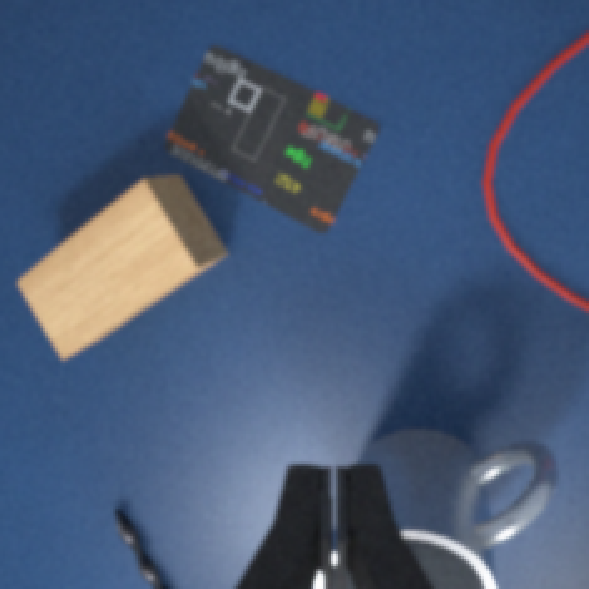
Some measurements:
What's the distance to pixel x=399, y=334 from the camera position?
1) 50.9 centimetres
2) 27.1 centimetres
2
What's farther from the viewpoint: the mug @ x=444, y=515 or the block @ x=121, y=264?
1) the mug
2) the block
2
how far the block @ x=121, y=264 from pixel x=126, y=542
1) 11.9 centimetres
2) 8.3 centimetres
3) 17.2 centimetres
3
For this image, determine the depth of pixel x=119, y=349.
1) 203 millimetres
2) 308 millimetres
2
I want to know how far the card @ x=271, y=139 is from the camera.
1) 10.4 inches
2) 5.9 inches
1
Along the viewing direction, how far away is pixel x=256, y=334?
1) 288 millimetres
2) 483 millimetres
1
